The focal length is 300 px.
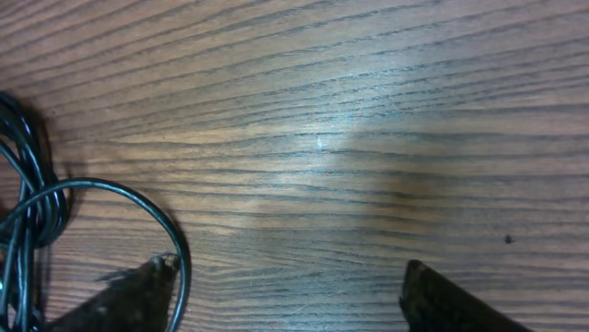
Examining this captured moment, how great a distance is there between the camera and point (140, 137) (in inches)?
6.53

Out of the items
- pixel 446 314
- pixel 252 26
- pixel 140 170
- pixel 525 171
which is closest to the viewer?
pixel 446 314

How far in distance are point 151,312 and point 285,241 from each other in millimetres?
78

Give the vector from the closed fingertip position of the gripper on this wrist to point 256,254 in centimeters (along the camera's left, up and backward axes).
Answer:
(1.8, -1.1, -5.8)

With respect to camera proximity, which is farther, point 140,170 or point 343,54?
point 140,170

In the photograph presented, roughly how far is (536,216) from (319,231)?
9.1cm

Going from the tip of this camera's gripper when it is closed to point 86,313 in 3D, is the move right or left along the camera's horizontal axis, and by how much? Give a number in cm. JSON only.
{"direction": "left", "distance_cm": 4.1}

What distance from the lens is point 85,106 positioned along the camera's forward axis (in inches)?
6.84

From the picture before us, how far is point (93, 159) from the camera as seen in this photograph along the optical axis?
17.4cm

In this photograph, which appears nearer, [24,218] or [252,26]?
[252,26]

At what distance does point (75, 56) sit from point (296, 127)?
14.0 cm

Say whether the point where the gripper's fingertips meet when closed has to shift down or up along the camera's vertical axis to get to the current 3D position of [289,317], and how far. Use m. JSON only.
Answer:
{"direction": "down", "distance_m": 0.043}

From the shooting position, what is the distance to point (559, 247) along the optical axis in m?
0.121

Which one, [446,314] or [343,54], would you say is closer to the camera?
[446,314]

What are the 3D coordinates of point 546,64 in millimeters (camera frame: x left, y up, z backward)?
(-102, 40, -119)

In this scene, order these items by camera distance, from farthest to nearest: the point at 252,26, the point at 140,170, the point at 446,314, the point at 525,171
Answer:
the point at 140,170 → the point at 252,26 → the point at 525,171 → the point at 446,314

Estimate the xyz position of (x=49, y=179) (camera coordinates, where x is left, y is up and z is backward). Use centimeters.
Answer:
(14.2, -0.9, -17.3)

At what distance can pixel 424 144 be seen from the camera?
0.131 meters

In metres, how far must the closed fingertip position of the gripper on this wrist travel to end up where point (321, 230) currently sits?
0.052

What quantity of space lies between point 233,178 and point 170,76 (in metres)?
0.065

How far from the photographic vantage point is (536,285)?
0.407 feet

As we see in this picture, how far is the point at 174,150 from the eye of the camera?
0.161 metres

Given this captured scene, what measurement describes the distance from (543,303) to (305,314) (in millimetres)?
103

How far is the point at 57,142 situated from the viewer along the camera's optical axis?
180 mm

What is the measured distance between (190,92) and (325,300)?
0.126 metres

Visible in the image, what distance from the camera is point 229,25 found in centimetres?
15.0

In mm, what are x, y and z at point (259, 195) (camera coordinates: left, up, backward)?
(17, -15, -151)
